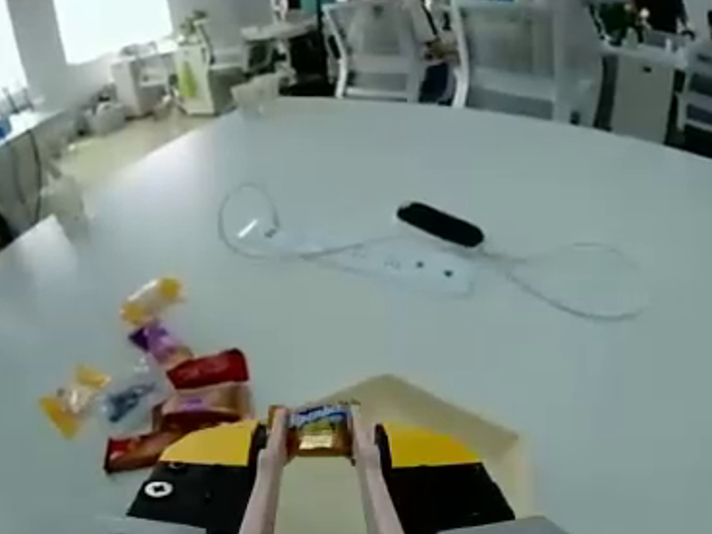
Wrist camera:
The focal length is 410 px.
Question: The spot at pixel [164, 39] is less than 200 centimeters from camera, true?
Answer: No

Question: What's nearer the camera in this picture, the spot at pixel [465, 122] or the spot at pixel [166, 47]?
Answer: The spot at pixel [465, 122]

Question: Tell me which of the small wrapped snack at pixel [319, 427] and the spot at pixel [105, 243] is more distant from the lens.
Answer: The spot at pixel [105, 243]

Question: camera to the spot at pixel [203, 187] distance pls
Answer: 65 centimeters

